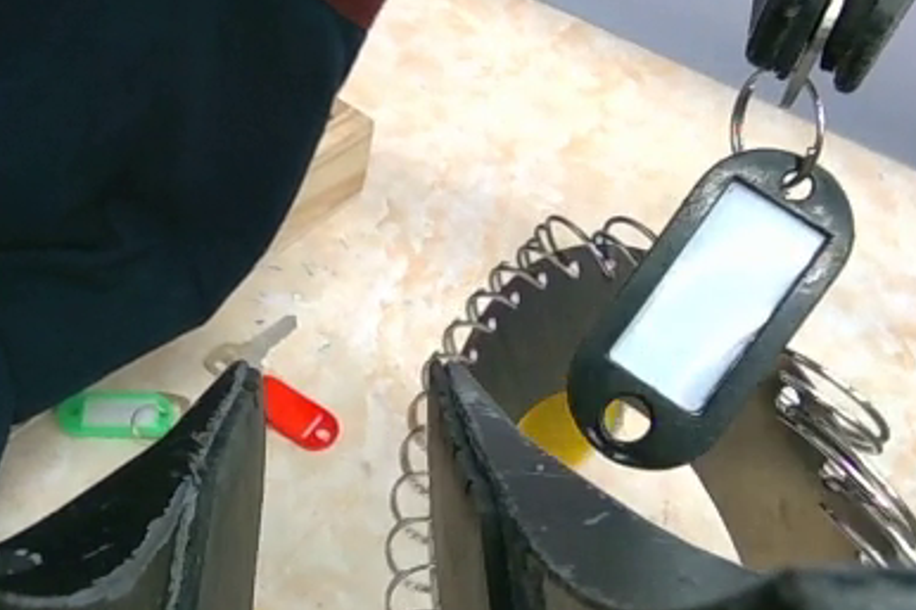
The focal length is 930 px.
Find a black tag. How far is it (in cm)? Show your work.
Pixel: (748, 255)
Opposite edges: (606, 452), (814, 166)
Span in pixels = √((814 − 606)² + (452 − 166)²) = 354 px
Real span ≈ 4.8 cm
Distance = focal length × real span / span in pixels = 930 × 4.8 / 354 = 12.6 cm
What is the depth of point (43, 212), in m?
0.351
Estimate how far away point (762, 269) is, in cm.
12.4
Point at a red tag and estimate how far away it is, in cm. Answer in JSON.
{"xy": [295, 414], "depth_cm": 41.3}
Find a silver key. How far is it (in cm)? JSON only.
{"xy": [278, 331], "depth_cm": 45.1}
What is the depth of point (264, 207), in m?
0.359
